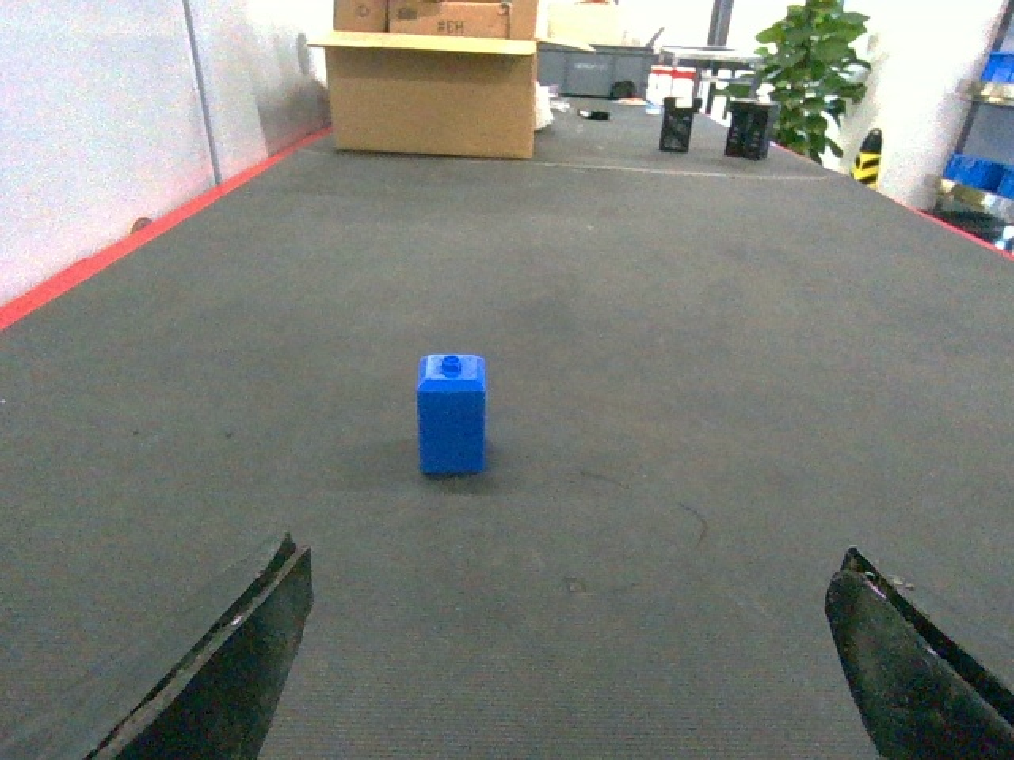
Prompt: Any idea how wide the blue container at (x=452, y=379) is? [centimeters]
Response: 4.3 cm

